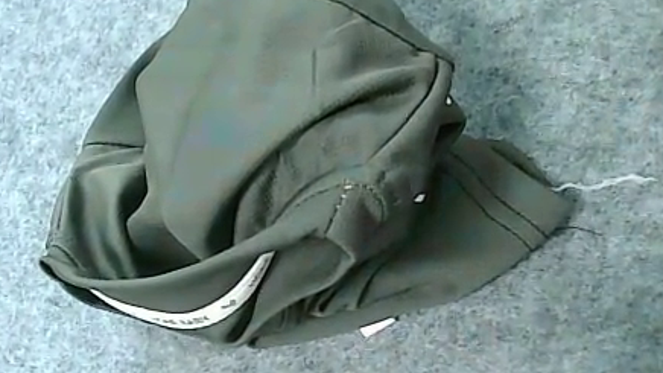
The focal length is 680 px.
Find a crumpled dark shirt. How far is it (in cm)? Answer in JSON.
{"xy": [274, 114], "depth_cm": 19.5}
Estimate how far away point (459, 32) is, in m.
0.264
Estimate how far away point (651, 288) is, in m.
0.220
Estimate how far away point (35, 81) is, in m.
0.352
